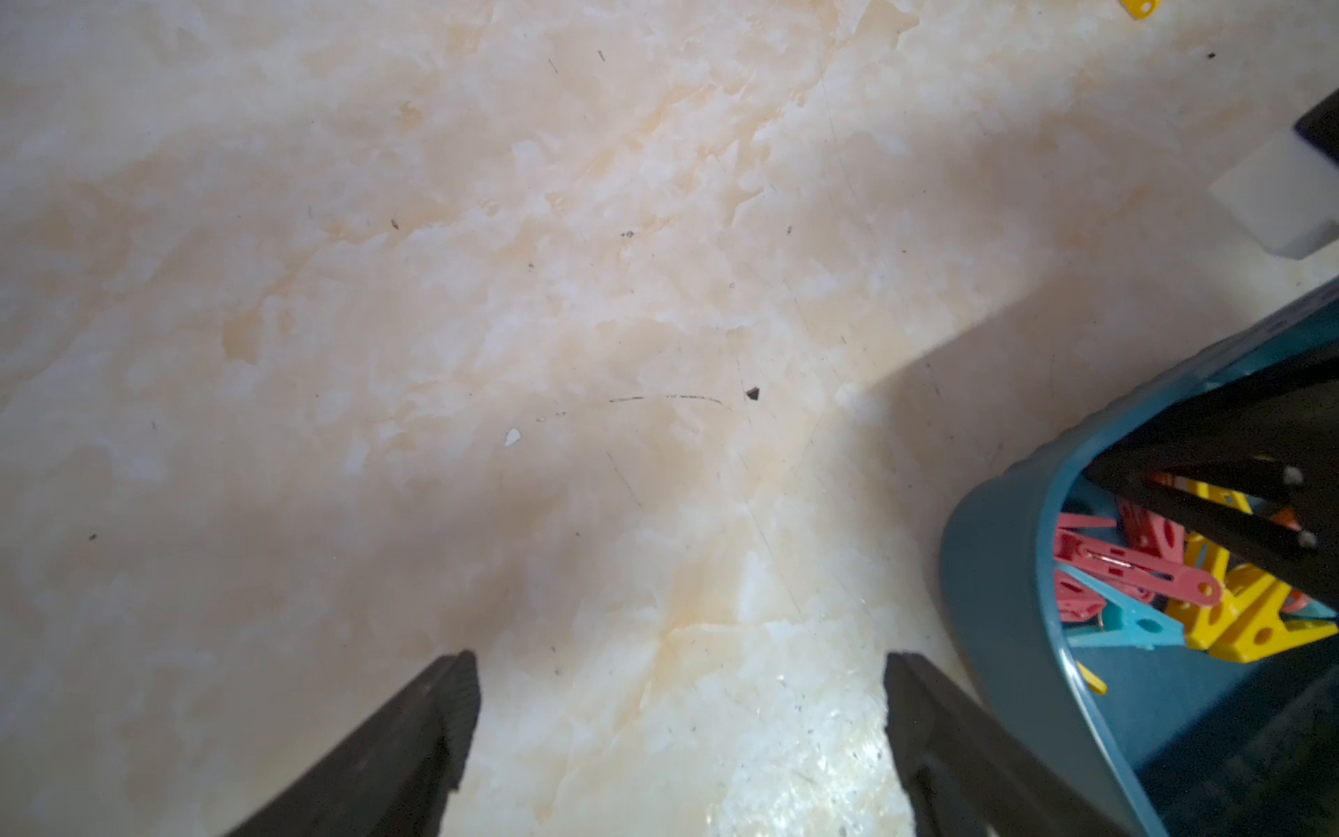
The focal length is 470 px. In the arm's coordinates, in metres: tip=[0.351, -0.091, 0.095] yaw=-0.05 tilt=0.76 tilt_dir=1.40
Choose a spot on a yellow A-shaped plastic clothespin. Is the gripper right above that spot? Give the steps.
Yellow A-shaped plastic clothespin: at (1206, 623)
Going straight down, the gripper lands at: (645, 624)
Offset right in the image: about 0.225 m
Offset up in the image: about -0.002 m
Image right, in the arm's axes = (cos(yaw), sin(yaw)) = (cos(-0.05), sin(-0.05)) = (0.999, -0.050)
Image up, in the arm's axes = (-sin(yaw), cos(yaw)) = (0.050, 0.999)
Move = offset right * image right + offset up * image up = 0.225 * (0.999, -0.050) + (-0.002) * (0.050, 0.999) = (0.225, -0.013) m
Goal = tip + move = (0.351, -0.091) + (0.225, -0.013) = (0.576, -0.104) m
Length of the move = sqrt(0.225^2 + (-0.013)^2) = 0.225 m
Lined up (within 0.02 m)? 0.225 >= 0.02, so no
